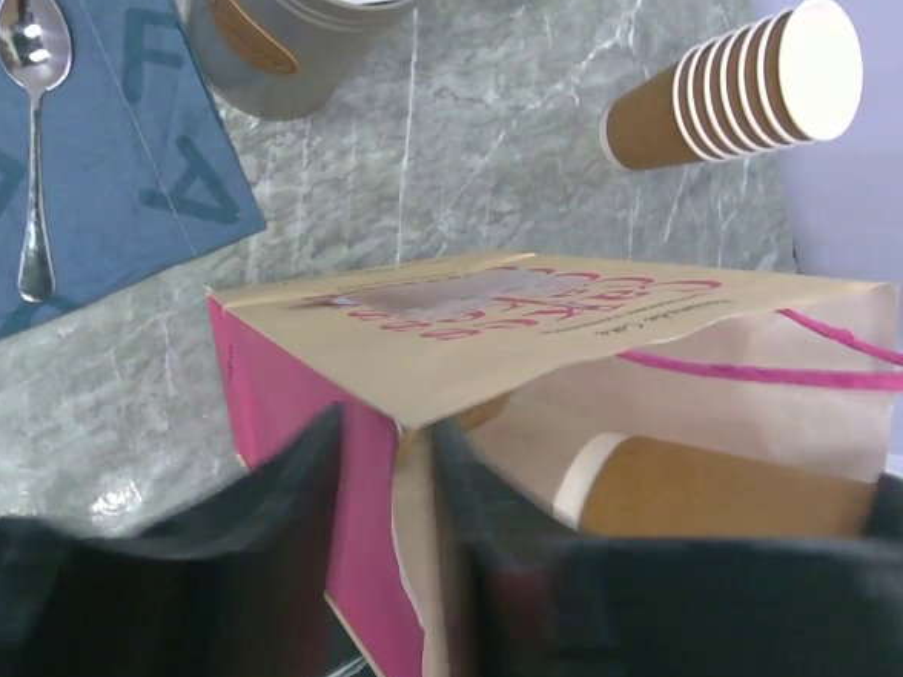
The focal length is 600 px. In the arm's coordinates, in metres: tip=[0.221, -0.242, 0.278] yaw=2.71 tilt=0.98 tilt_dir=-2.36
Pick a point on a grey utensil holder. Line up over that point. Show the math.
Grey utensil holder: at (274, 43)
Going straight down, the gripper lands at: (207, 377)
Offset right in the picture: about 0.011 m
Offset up in the picture: about 0.170 m
Picture right, in the arm's axes = (cos(yaw), sin(yaw)) = (cos(2.71), sin(2.71)) = (-0.908, 0.418)
Picture up, in the arm's axes = (-sin(yaw), cos(yaw)) = (-0.418, -0.908)
Move = offset right * picture right + offset up * picture up = 0.011 * (-0.908, 0.418) + 0.170 * (-0.418, -0.908) = (-0.081, -0.150) m
New position = tip + move = (0.221, -0.242) + (-0.081, -0.150) = (0.140, -0.392) m
Distance to move = sqrt((-0.081)^2 + (-0.150)^2) = 0.170 m
Already lined up (within 0.02 m)? 0.170 >= 0.02, so no
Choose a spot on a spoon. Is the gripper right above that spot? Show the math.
Spoon: at (34, 51)
Going straight down, the gripper lands at: (207, 377)
Offset right in the picture: about -0.098 m
Offset up in the picture: about 0.180 m
Picture right, in the arm's axes = (cos(yaw), sin(yaw)) = (cos(2.71), sin(2.71)) = (-0.908, 0.418)
Picture up, in the arm's axes = (-sin(yaw), cos(yaw)) = (-0.418, -0.908)
Move = offset right * picture right + offset up * picture up = -0.098 * (-0.908, 0.418) + 0.180 * (-0.418, -0.908) = (0.014, -0.204) m
New position = tip + move = (0.221, -0.242) + (0.014, -0.204) = (0.235, -0.446) m
Distance to move = sqrt(0.014^2 + (-0.204)^2) = 0.204 m
Lined up (within 0.02 m)? 0.204 >= 0.02, so no
